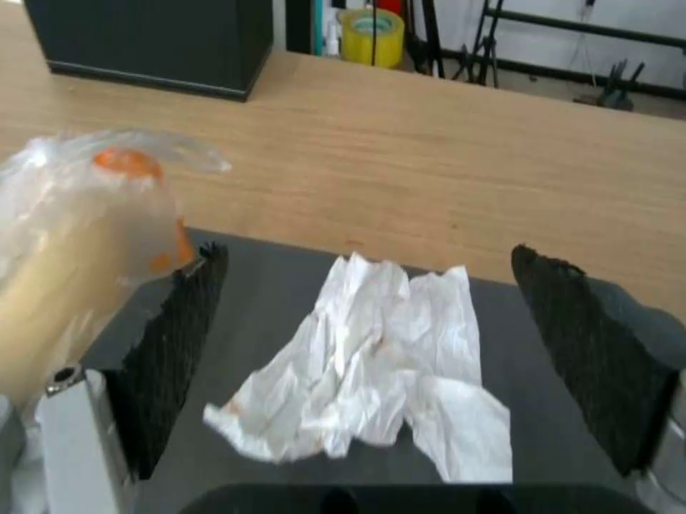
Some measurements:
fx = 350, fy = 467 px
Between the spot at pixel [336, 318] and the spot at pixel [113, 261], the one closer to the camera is the spot at pixel [113, 261].
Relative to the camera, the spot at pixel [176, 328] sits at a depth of 8.5 centimeters.
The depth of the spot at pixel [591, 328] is 8.7 centimeters.
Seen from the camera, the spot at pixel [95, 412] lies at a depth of 6.1 centimeters.
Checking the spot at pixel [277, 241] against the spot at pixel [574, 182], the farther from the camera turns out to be the spot at pixel [574, 182].
